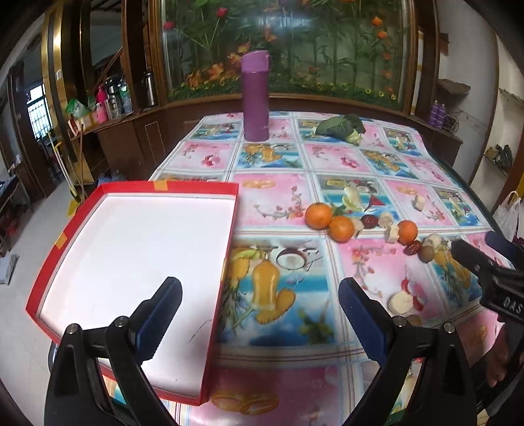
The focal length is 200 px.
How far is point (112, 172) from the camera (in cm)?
131.1
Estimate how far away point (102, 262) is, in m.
0.19
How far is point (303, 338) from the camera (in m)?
0.15
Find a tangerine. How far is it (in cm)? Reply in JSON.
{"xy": [408, 231], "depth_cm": 20.3}
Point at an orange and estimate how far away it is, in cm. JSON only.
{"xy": [319, 215], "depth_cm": 22.8}
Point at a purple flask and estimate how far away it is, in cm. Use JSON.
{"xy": [255, 62], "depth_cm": 31.3}
